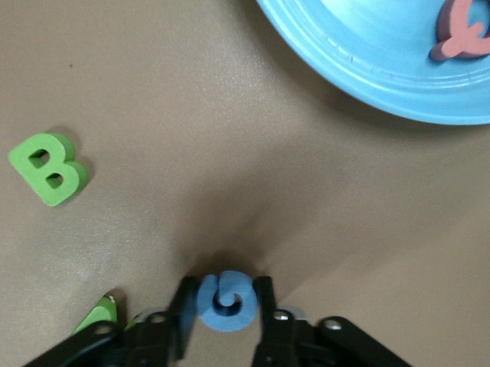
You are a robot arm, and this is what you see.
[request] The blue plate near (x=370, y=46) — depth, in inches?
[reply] ~5.2 in
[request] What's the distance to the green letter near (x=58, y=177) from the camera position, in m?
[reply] ~0.142 m
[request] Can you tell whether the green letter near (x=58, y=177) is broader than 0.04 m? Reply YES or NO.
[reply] NO
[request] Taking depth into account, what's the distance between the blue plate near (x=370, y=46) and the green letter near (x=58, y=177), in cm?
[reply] ~15.8 cm
